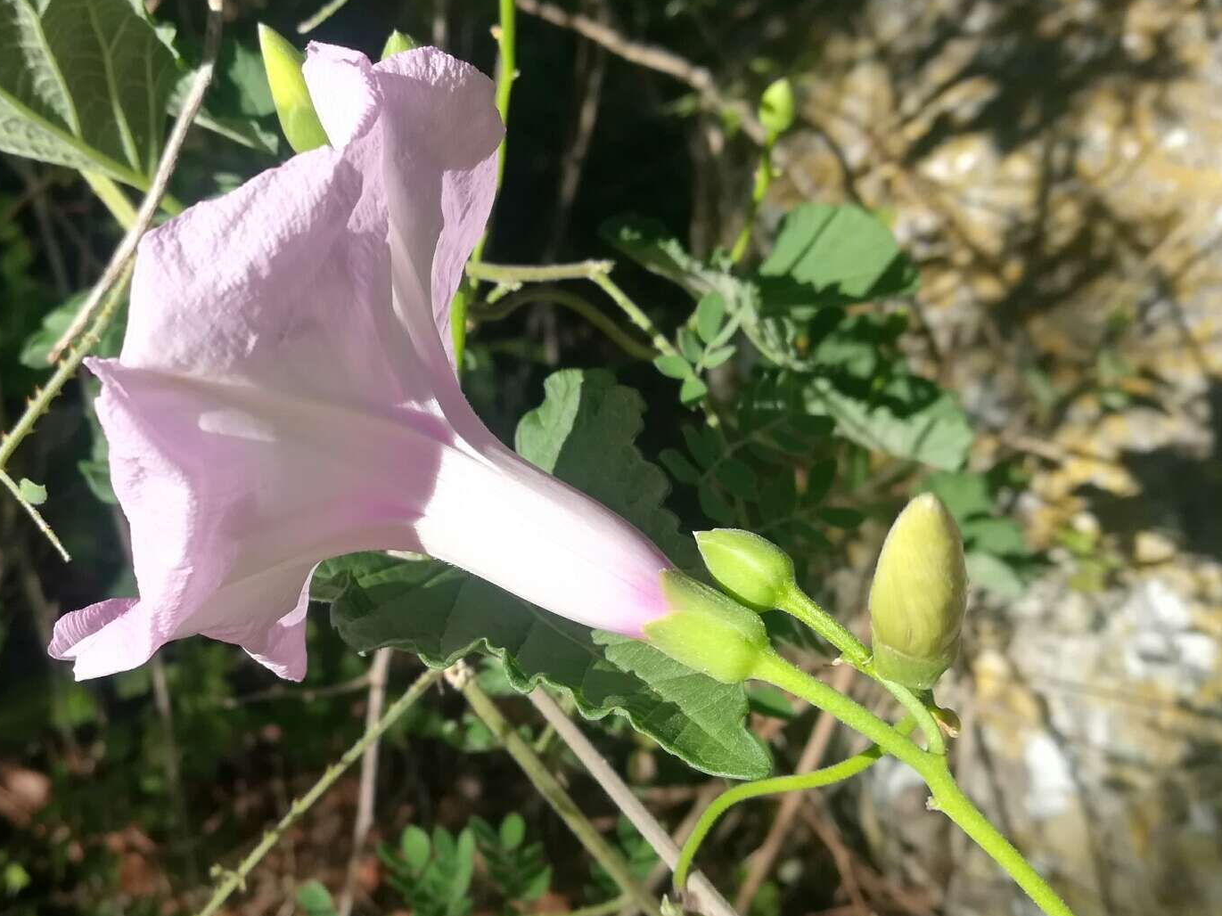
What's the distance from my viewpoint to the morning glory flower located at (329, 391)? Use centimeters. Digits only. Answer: 17.9
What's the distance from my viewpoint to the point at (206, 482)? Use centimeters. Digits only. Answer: 16.5
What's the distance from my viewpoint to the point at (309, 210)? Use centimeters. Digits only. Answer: 16.3
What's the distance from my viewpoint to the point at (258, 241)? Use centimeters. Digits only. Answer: 16.0
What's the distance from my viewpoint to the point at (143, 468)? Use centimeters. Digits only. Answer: 15.9
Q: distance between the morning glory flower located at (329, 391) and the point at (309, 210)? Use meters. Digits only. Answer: 0.026
